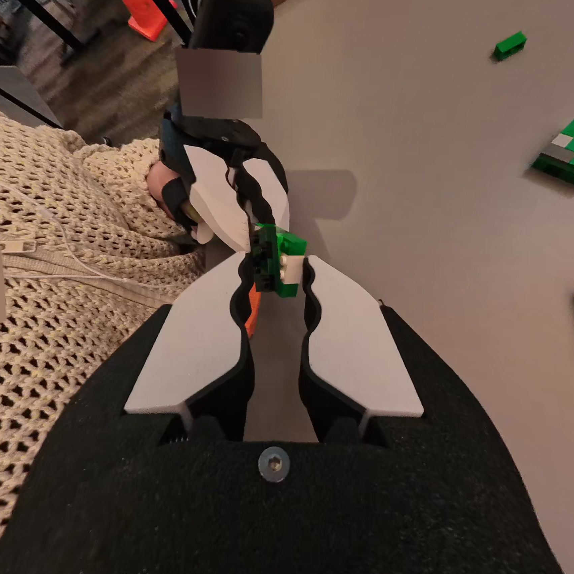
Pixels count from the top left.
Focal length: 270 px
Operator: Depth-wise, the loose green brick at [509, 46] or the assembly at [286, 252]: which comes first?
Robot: The assembly
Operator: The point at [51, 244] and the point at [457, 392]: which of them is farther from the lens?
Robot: The point at [51, 244]
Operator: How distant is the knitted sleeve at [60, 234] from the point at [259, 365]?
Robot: 18.9 centimetres
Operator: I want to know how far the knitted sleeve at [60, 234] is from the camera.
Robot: 19.1 centimetres
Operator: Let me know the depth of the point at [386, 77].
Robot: 25.4 centimetres
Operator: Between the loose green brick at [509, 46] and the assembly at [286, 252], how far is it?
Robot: 24.8 centimetres
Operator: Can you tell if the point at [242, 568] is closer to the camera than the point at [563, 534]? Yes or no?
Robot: Yes
